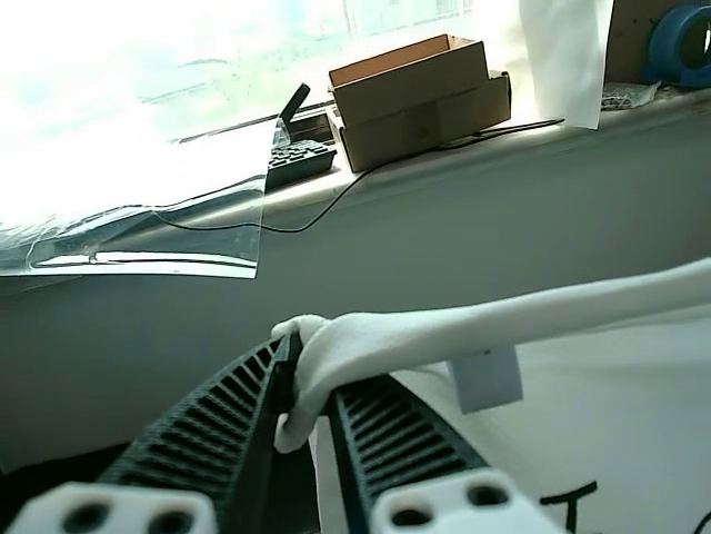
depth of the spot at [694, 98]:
53.3 cm
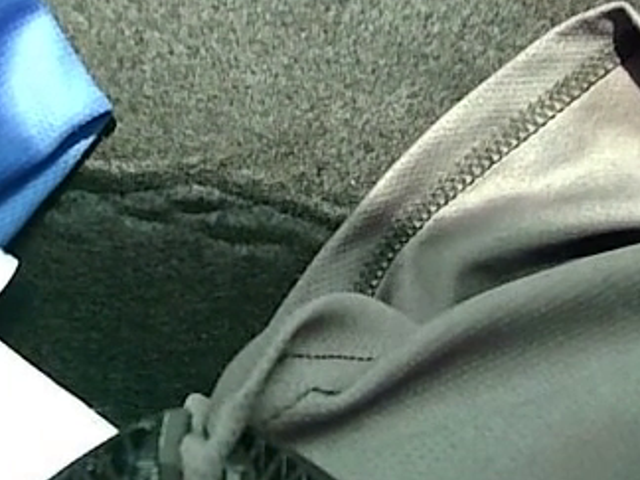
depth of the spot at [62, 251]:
20.6 cm
